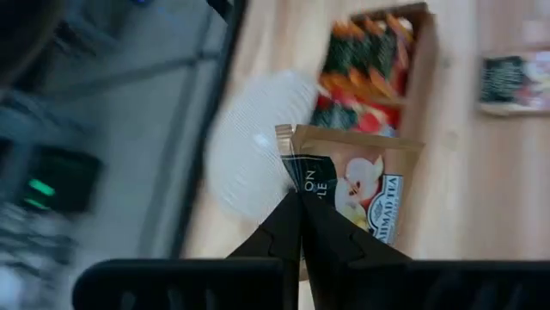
Please tell me whether pixel (308, 141) or pixel (467, 170) is farther from the camera. Pixel (467, 170).
The beige tea sachet at (357, 194) vs pixel (423, 122): is the first one nearer the camera? Yes.
what's the real distance the beige tea sachet at (357, 194) to pixel (467, 170)
[inches] 6.4 inches.
Is pixel (171, 246) at less than 40 inches from the camera? Yes.
Pixel (504, 161) is how far from the camera, in inches? 8.5 inches.
From where this photo was taken, how far away is pixel (528, 179), in inches? 8.0 inches.
